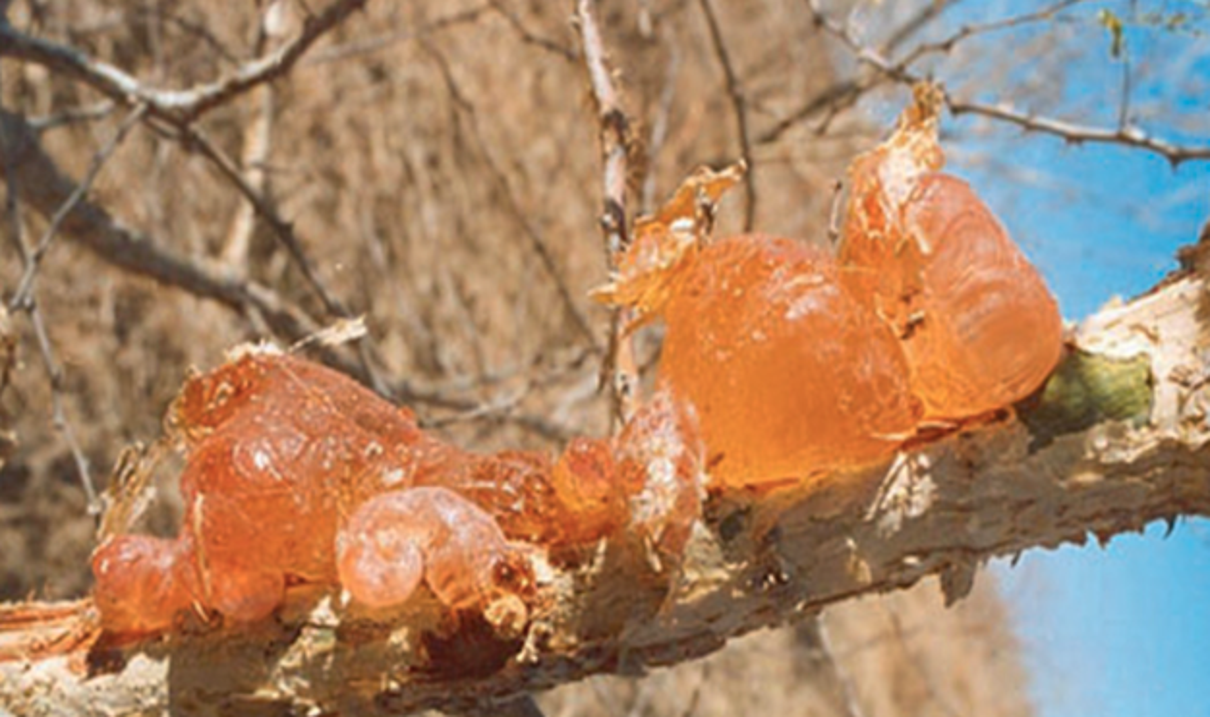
The sticky resin droplet near (944, 275) has a depth from the camera of 29 cm.
In camera coordinates, the surface at (325, 509) has a depth of 31 cm.
In camera coordinates, the surface at (598, 457) has a depth of 30 cm.
The surface at (441, 617) appears at a camera distance of 31 cm.
From where the picture was taken, the surface at (924, 555) is about 31 cm away.
The sticky resin droplet near (944, 275) and the surface at (598, 457) sit about 6 cm from each other.
The actual distance between the surface at (325, 509) and the surface at (441, 617) is close to 2 cm.
